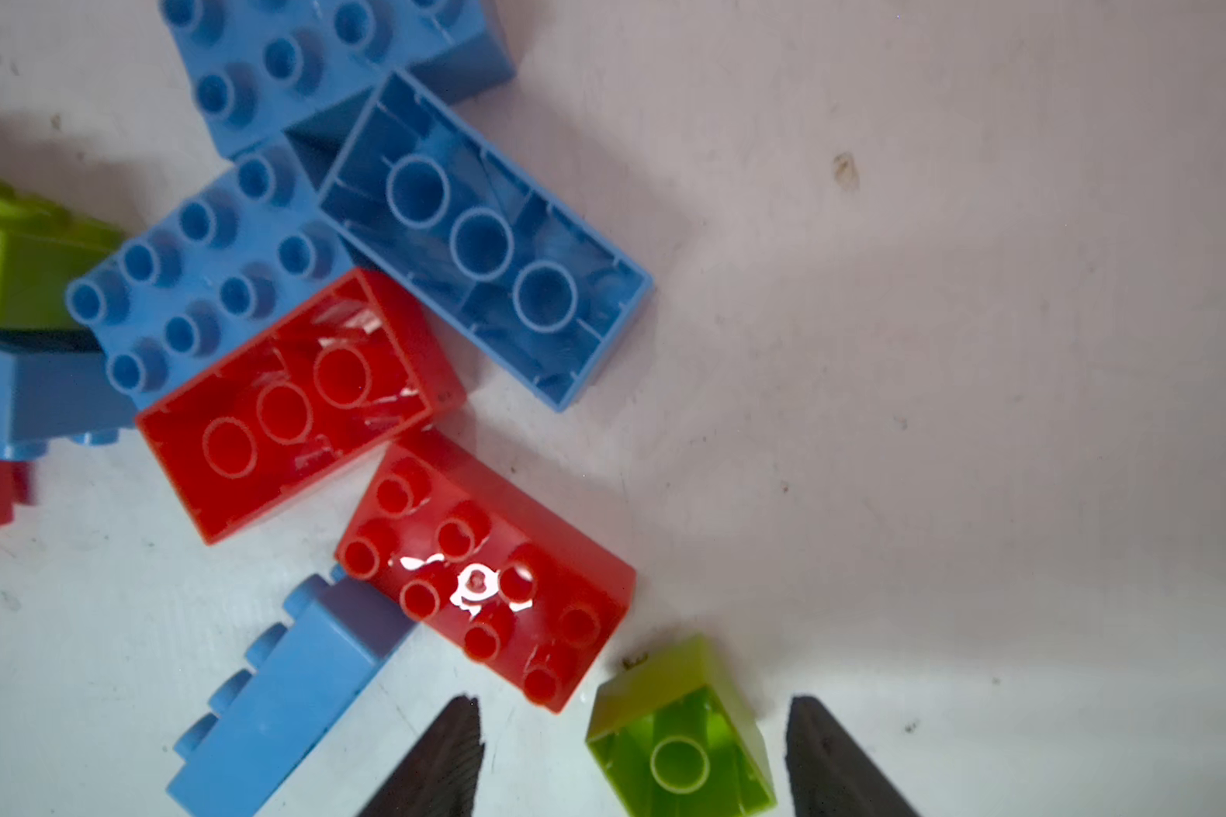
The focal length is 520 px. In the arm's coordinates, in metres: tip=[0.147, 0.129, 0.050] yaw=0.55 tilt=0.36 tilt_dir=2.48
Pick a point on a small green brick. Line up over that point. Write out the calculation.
Small green brick: pixel (678, 761)
Going straight down, the gripper lands at: (645, 611)
Error right in the picture ≈ 0.010 m
Error up in the picture ≈ -0.024 m
Picture right, in the arm's axes = (cos(yaw), sin(yaw)) = (cos(0.55), sin(0.55)) = (0.853, 0.523)
Picture up, in the arm's axes = (-sin(yaw), cos(yaw)) = (-0.523, 0.853)
Move = error right × picture right + error up × picture up = 0.010 × (0.853, 0.523) + (-0.024) × (-0.523, 0.853) = (0.021, -0.015) m
New position = tip + move = (0.147, 0.129) + (0.021, -0.015) = (0.168, 0.114) m
Distance to move = √(0.021² + (-0.015)²) = 0.026 m
Lined up already (within 0.02 m)? 0.026 ≥ 0.02, so no
